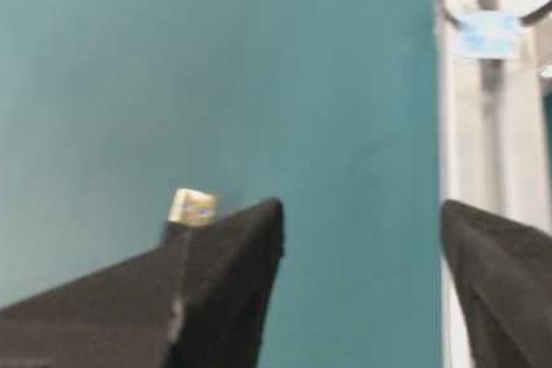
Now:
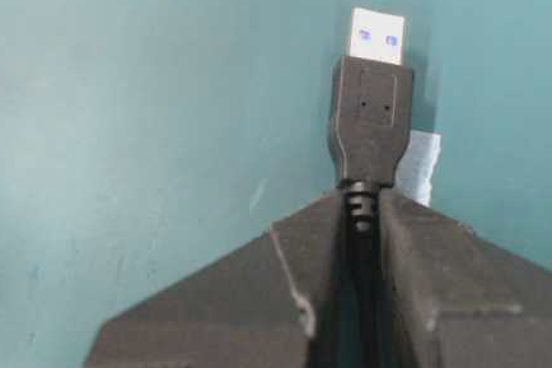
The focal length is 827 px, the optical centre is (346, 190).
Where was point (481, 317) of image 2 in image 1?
on the gripper
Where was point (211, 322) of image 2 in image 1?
on the gripper
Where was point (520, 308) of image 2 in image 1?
on the gripper
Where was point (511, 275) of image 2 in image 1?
on the gripper
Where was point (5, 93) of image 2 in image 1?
out of view
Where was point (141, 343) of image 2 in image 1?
on the gripper
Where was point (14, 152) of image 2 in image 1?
out of view
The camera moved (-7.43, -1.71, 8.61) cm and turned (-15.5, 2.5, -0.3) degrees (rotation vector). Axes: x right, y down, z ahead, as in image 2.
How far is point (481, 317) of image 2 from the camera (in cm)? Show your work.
In image 1: it moves with the camera, so can't triangulate
Depth ~ 9.1 cm
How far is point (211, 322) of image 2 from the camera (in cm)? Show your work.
In image 1: it moves with the camera, so can't triangulate
Depth ~ 8.9 cm
